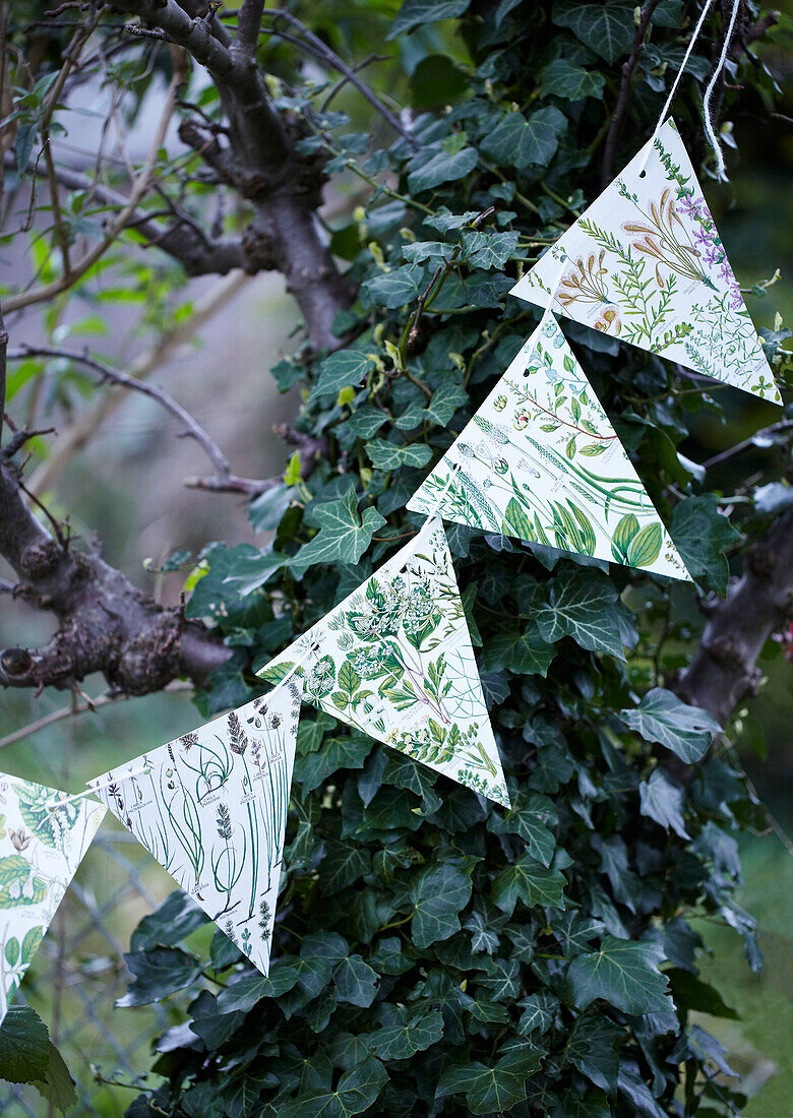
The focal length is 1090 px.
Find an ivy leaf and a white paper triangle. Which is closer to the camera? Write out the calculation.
Ivy leaf: at (672, 724), depth: about 72.8 cm
White paper triangle: at (220, 812), depth: about 61.3 cm
Comparison: 61.3 < 72.8
Answer: white paper triangle
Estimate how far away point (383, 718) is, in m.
0.624
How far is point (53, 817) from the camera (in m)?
0.593
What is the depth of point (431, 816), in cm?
68.9
